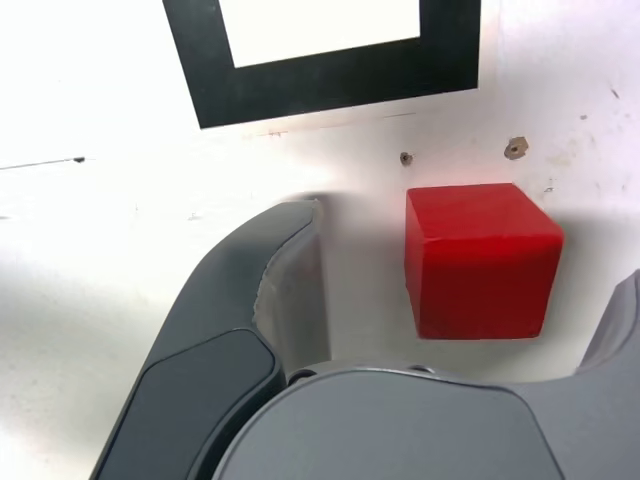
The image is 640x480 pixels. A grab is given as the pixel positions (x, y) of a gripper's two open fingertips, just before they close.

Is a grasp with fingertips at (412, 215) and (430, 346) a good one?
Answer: No

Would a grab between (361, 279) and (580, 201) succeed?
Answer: Yes

